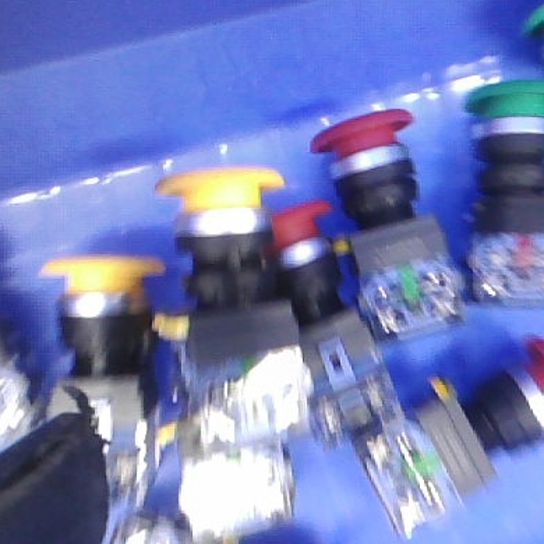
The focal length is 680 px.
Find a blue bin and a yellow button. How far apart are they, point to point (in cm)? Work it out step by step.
Blue bin: pixel (41, 110), depth ≈ 25.1 cm
Yellow button: pixel (219, 187), depth ≈ 19.1 cm
Offset across the image ≈ 8.3 cm
Depth offset = 25.1 − 19.1 = 6.0 cm
Distance = √(offset across the image² + depth offset²) = √(8.3² + 6.0²) = 10.2 cm
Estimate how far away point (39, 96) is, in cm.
25.1
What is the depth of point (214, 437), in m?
0.195
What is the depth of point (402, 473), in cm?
22.6
